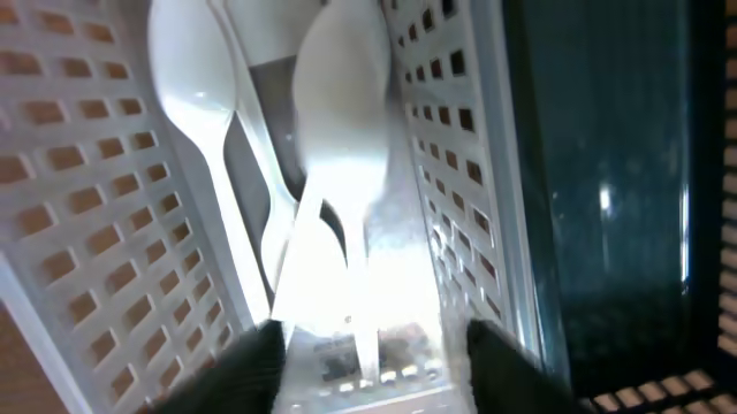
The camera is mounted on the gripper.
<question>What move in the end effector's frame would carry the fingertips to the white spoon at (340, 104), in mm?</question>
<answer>12mm to the left, 42mm up, 90mm forward.</answer>
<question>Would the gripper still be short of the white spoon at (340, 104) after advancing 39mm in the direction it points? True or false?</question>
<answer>True.</answer>
